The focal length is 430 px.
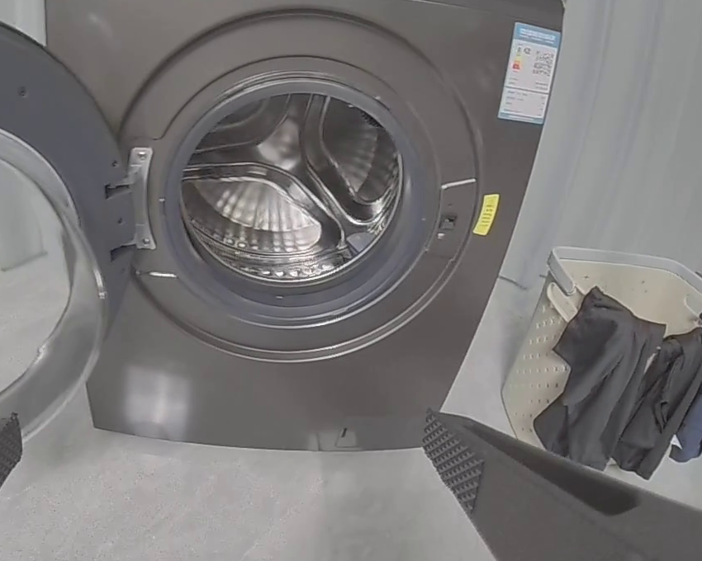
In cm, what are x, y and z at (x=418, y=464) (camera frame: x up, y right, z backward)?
(-33.1, 13.2, -79.2)

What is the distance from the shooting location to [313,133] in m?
0.72

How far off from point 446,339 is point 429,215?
20.2cm

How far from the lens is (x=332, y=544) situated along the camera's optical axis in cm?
62.7

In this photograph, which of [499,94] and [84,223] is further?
[499,94]

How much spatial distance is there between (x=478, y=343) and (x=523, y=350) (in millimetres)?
237

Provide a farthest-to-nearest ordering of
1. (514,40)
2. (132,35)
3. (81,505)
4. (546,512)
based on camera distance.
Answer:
1. (81,505)
2. (514,40)
3. (132,35)
4. (546,512)

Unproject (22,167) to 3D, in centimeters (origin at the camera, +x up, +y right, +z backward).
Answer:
(8.6, -26.1, -27.1)

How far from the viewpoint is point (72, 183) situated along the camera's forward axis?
33.3 cm

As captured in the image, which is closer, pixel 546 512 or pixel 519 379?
pixel 546 512

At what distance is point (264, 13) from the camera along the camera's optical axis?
0.37 m

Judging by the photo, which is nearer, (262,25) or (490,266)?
(262,25)

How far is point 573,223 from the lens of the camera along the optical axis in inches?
53.71

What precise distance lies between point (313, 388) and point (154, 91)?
473mm

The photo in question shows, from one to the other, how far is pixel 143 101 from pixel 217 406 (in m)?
0.47

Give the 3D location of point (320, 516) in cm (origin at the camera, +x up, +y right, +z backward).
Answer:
(-37.5, -3.0, -66.4)

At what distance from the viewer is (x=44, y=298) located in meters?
0.91

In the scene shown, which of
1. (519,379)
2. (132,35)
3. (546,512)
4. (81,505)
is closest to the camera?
(546,512)

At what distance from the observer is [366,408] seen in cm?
70.3

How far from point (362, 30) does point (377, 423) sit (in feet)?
1.93

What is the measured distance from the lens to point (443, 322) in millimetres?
633

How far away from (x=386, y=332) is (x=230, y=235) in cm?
31.0

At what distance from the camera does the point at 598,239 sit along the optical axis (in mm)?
1358
